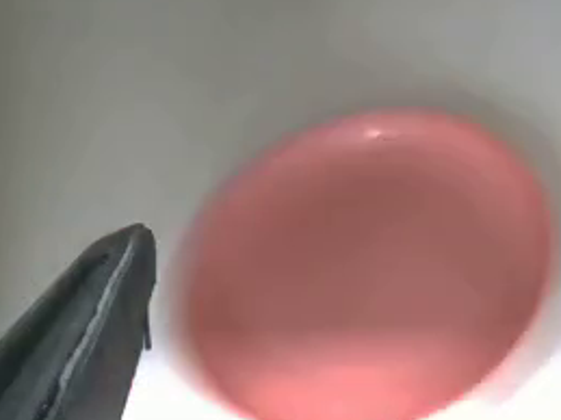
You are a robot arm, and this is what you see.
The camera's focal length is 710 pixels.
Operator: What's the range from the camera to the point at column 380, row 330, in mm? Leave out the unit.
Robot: 311
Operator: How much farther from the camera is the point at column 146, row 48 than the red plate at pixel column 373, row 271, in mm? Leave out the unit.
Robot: 220
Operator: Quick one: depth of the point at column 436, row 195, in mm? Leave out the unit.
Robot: 336
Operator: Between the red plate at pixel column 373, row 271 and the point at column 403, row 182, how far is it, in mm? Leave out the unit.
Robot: 47
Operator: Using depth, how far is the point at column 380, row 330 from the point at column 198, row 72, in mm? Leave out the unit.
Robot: 274
